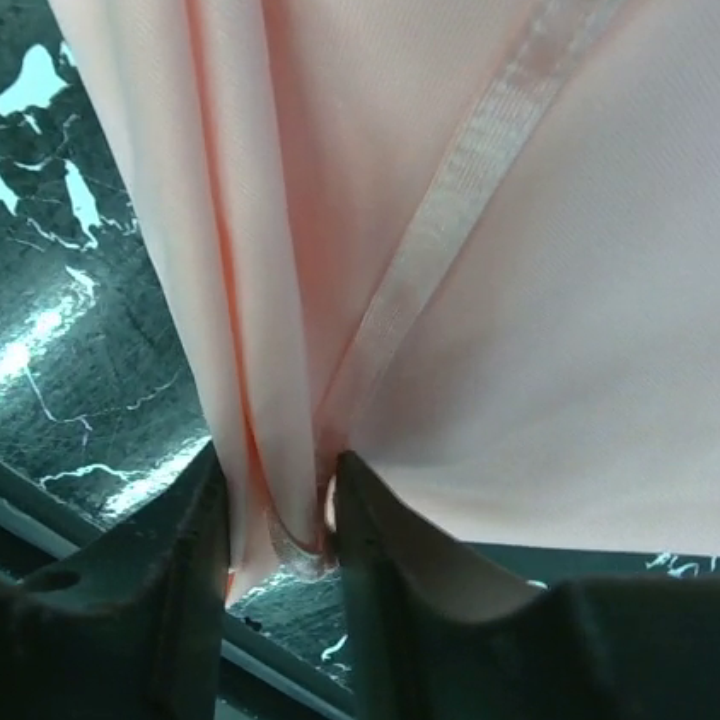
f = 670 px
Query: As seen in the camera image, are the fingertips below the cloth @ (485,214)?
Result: yes
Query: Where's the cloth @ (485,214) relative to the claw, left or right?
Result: right
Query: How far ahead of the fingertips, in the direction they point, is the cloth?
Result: 0.3 inches
